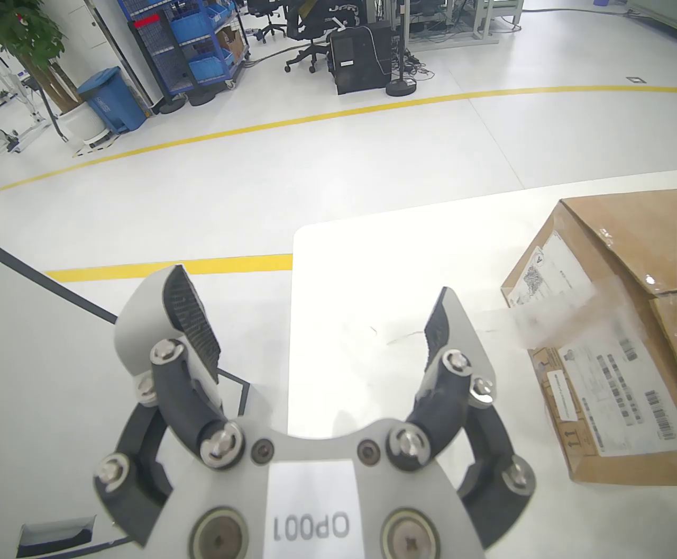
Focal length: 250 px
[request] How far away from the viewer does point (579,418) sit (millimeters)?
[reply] 227 millimeters.
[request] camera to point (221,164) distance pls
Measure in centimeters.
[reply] 183.6 centimeters.
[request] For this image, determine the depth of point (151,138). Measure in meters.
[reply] 2.338 meters.
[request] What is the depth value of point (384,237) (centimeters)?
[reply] 45.3 centimeters.
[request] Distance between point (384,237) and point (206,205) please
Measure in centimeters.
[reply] 146.6 centimeters.
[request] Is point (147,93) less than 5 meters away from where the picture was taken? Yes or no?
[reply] Yes.
